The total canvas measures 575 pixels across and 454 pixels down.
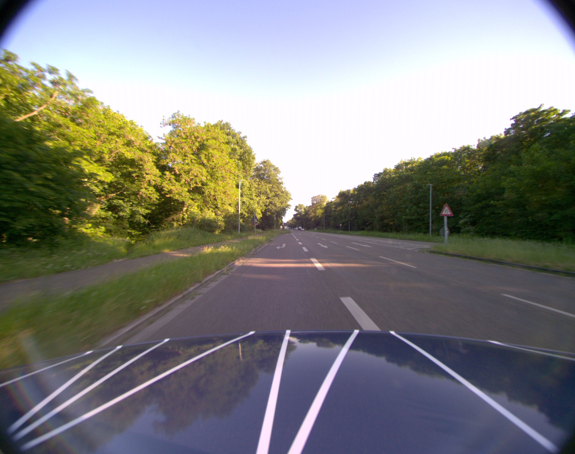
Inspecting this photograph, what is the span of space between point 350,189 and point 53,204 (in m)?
74.6

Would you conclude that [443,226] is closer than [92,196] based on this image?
No

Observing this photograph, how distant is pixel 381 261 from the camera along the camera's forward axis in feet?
31.8

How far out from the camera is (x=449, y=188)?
1339 inches

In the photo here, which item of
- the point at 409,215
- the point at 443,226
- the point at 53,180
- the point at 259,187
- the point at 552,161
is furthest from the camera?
the point at 259,187

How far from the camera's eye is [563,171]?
56.0ft

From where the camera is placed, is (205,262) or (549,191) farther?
(549,191)

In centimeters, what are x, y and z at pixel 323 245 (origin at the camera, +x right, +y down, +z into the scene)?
(328, 150, 1888)

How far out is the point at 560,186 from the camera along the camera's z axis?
17.1m

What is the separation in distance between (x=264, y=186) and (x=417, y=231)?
32094 mm

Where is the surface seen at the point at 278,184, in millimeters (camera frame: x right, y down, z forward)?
(-2619, -11387, 51063)

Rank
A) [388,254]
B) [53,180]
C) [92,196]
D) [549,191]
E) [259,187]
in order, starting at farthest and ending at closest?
[259,187] > [549,191] > [388,254] > [92,196] > [53,180]

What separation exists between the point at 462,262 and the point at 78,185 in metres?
16.3

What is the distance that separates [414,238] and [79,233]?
33498mm

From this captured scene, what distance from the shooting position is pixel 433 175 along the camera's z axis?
33.8m

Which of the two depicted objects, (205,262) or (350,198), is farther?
(350,198)

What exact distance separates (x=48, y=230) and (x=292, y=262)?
9391 millimetres

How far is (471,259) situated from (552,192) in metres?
18.4

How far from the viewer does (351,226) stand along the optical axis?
231ft

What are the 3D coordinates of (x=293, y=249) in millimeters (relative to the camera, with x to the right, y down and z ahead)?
(394, 1550, 15743)

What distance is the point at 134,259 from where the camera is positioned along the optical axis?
9566 millimetres

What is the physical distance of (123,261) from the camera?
9.24 m

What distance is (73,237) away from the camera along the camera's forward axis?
829cm
